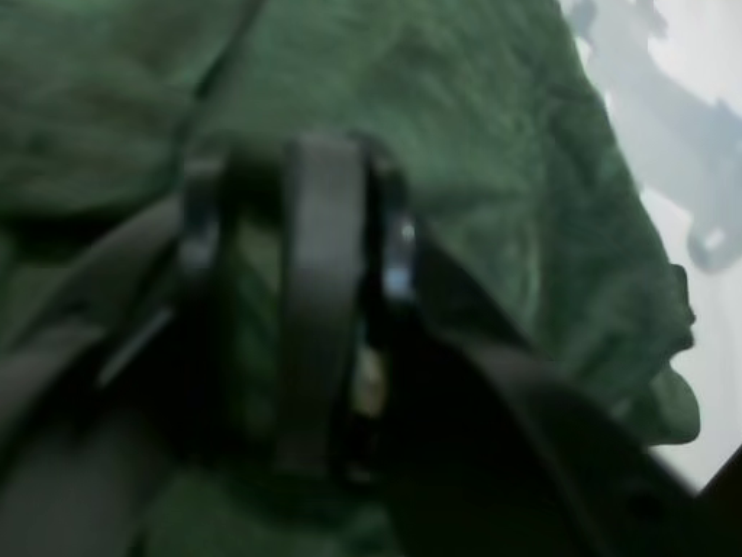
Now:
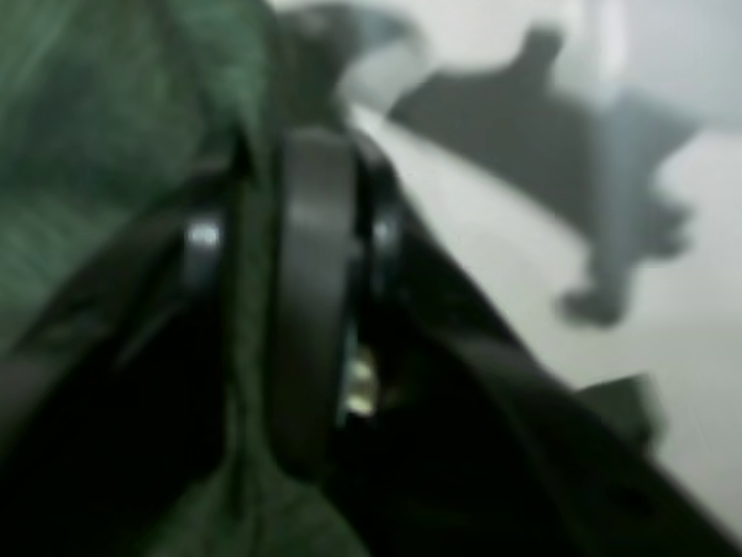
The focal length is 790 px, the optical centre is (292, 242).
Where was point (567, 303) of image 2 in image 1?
hidden
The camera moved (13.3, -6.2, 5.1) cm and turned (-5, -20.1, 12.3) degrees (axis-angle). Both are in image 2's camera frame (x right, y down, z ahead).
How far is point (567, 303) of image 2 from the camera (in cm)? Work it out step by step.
Same point in image 1: hidden, so can't triangulate
Estimated depth ≈ 18.6 cm
